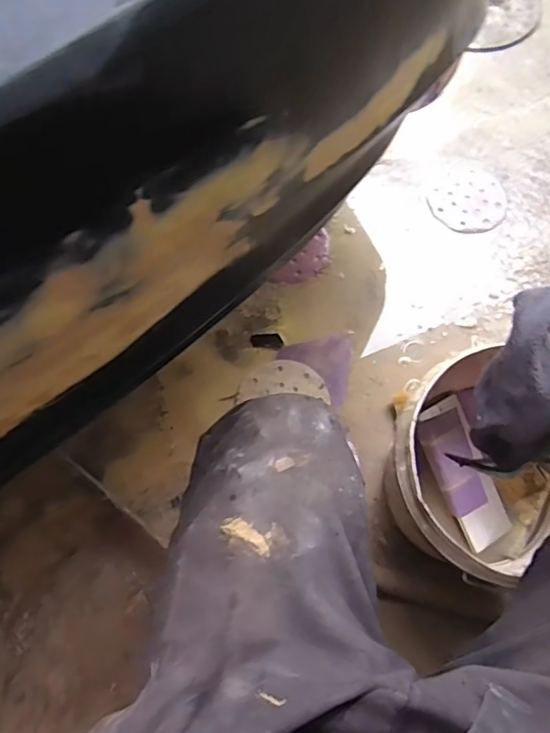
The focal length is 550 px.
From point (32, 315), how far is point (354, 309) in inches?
25.74

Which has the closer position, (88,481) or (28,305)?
(28,305)

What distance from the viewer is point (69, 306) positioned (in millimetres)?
358

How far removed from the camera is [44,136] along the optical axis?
0.268m

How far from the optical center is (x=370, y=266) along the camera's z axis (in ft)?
3.123

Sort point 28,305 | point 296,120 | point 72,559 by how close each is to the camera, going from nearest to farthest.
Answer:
point 28,305
point 296,120
point 72,559

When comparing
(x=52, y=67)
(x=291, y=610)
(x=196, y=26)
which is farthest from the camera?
(x=291, y=610)

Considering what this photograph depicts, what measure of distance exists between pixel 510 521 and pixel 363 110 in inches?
22.88

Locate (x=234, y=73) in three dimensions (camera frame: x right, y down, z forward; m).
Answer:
(-0.024, -0.176, 0.331)

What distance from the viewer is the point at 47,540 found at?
80.9 centimetres

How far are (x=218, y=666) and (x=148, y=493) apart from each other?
449mm

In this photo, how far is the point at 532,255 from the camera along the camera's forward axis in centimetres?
97.6

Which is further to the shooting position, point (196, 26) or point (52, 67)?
point (196, 26)

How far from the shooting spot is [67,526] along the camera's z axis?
815mm

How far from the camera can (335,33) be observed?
38.4 centimetres

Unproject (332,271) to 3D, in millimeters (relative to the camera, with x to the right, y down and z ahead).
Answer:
(101, -167, 957)

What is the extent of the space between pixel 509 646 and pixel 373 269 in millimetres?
646

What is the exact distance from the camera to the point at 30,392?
405mm

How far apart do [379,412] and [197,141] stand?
610 mm

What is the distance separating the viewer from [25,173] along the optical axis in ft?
0.894

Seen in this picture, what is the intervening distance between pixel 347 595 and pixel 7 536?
0.564 m

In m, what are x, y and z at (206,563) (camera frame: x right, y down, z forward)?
(-0.056, 0.162, 0.452)

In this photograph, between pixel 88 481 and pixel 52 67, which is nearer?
pixel 52 67
